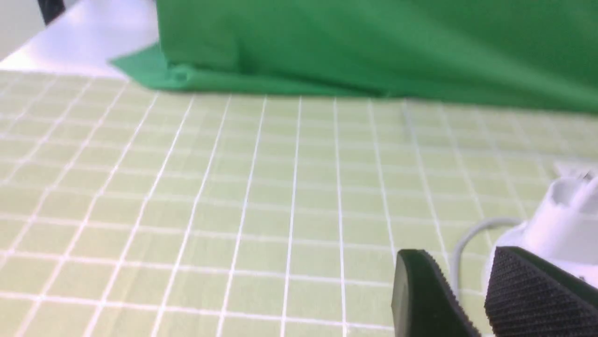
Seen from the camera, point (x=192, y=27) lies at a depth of 22.0 inches.
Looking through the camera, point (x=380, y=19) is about 20.4 inches away.
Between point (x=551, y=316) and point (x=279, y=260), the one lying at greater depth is point (x=279, y=260).
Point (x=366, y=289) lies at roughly 14.0 inches from the camera.
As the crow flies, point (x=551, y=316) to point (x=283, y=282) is 11.1 inches.
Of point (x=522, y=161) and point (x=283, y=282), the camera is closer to point (x=283, y=282).
